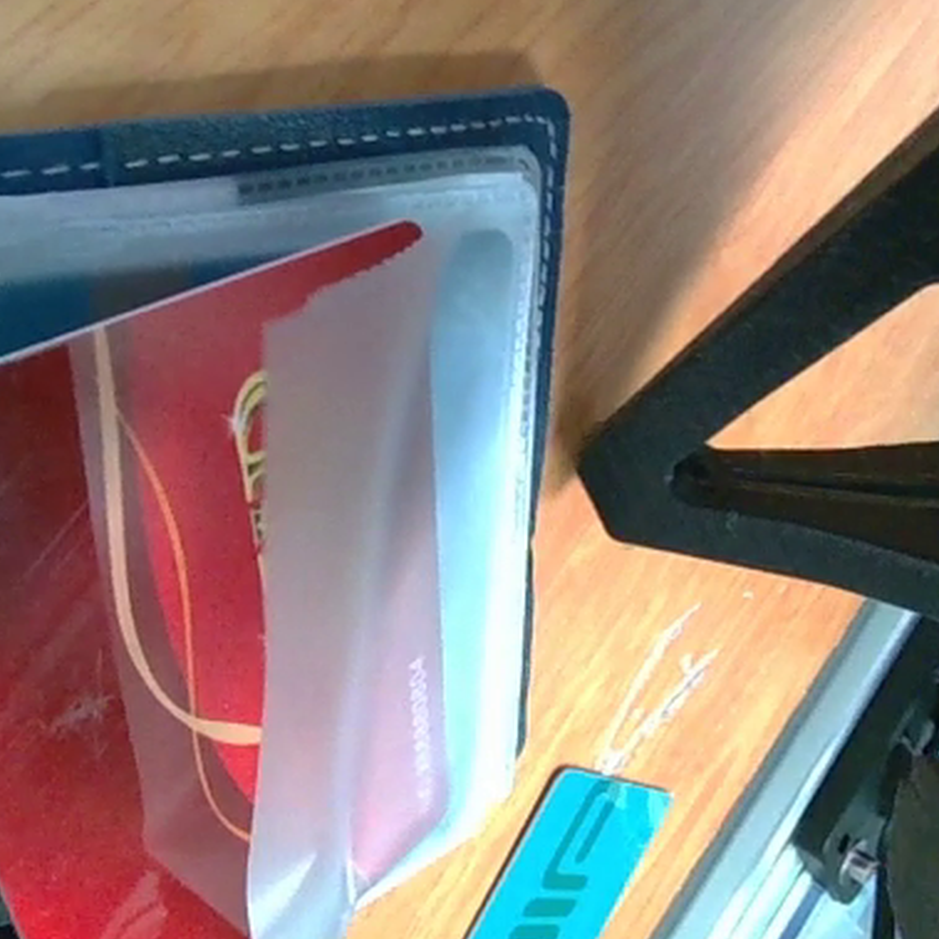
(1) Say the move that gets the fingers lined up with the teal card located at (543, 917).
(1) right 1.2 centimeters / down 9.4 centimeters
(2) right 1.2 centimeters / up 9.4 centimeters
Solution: (1) right 1.2 centimeters / down 9.4 centimeters
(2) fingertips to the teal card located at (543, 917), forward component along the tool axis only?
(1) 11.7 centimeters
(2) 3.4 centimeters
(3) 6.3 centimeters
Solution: (3) 6.3 centimeters
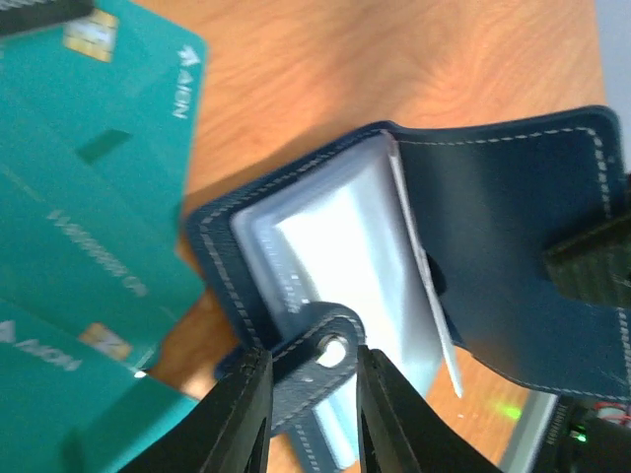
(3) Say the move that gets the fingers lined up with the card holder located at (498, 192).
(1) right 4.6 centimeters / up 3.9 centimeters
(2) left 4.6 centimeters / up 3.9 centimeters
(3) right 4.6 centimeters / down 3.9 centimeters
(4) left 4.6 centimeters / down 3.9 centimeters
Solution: (1) right 4.6 centimeters / up 3.9 centimeters
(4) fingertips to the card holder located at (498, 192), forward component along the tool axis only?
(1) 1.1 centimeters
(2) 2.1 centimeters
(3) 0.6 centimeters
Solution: (2) 2.1 centimeters
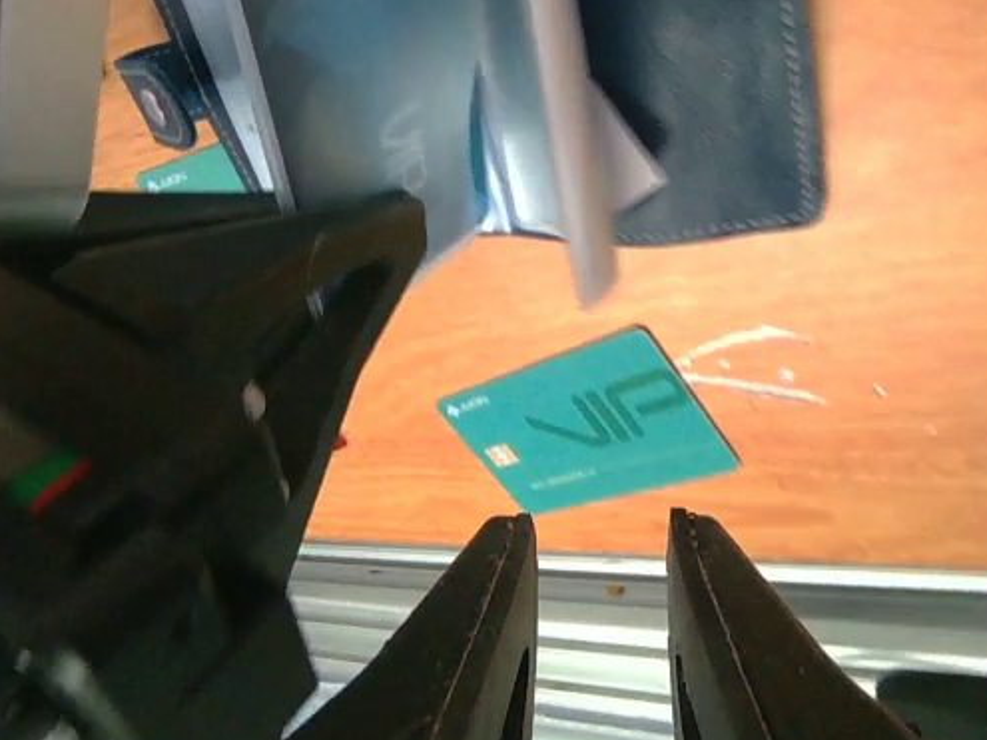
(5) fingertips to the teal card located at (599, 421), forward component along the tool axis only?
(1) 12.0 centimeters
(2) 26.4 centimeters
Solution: (1) 12.0 centimeters
